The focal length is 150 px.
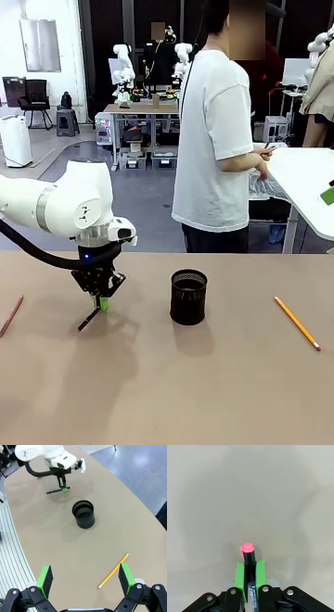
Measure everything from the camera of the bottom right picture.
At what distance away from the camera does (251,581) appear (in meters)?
0.147

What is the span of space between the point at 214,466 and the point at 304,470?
0.277 ft

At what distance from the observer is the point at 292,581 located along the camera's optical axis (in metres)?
0.190

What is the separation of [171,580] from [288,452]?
206 mm

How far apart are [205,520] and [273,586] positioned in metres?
0.090

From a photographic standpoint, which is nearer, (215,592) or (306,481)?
(306,481)

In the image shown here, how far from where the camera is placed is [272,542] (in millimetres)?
164

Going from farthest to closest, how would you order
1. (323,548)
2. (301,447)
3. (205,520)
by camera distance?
(323,548) → (205,520) → (301,447)

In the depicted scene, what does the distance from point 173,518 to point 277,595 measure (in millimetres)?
125

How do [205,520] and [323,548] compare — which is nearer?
[205,520]

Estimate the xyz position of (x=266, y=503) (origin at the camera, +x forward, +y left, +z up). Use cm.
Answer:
(14.6, -1.5, 2.4)

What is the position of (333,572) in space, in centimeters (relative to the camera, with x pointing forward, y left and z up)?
(19.0, -11.7, -6.1)

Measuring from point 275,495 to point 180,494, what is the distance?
9.3 centimetres

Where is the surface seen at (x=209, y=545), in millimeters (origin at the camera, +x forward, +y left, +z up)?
(162, 44, -18)

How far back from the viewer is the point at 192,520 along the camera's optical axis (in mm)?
150

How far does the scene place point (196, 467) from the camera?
12.8 cm

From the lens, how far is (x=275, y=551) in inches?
6.67

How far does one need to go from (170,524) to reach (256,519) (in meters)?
0.091

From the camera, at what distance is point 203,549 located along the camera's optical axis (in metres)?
0.164

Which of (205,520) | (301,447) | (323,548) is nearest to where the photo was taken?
(301,447)

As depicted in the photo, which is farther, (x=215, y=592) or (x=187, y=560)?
(x=215, y=592)

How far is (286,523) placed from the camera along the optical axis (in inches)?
6.14

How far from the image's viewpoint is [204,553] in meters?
0.166
